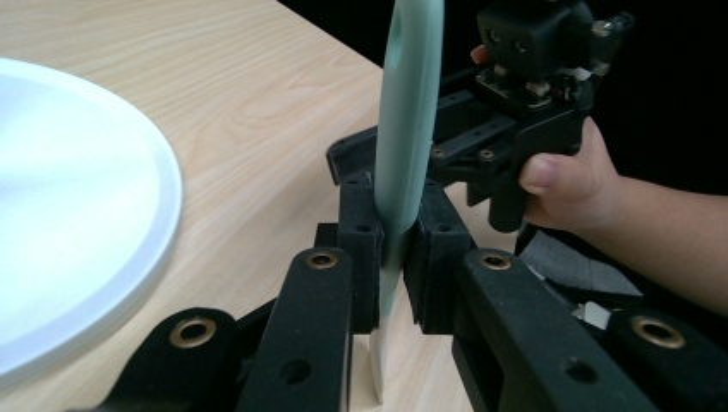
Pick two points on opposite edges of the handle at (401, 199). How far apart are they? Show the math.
True size ≈ 1.1 cm
Edge pixels: (374, 197), (420, 202)
Apparent size = √((420 − 374)² + (202 − 197)²) = 46 px
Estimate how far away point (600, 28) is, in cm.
15.1
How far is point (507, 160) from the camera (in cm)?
18.0
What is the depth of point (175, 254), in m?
0.213
